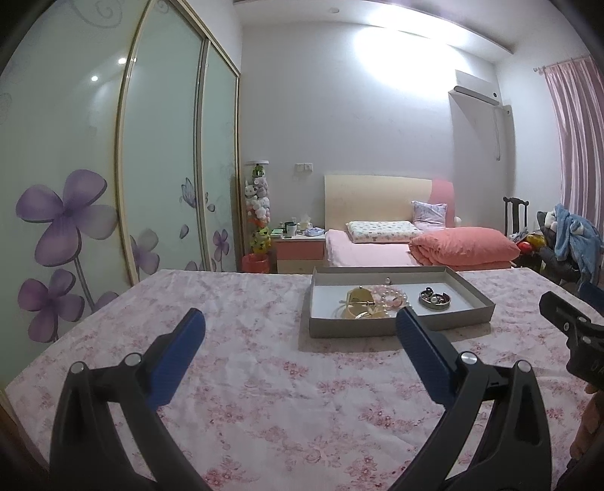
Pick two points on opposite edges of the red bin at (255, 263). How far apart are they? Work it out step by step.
True span ~ 25.4 cm
Opposite edges: (242, 262), (269, 263)
Span in the image = sqrt((269 - 242)**2 + (263 - 262)**2) = 27 px
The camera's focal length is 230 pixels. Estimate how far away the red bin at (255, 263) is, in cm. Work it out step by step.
Depth = focal length * true span / span in the image = 230 * 25.4 / 27 = 216.4 cm
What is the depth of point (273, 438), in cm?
15.8
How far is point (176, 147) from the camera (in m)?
1.17
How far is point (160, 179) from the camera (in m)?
1.05
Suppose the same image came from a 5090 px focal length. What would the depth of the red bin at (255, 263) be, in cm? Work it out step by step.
Depth = focal length * true span / span in the image = 5090 * 25.4 / 27 = 4788.4 cm
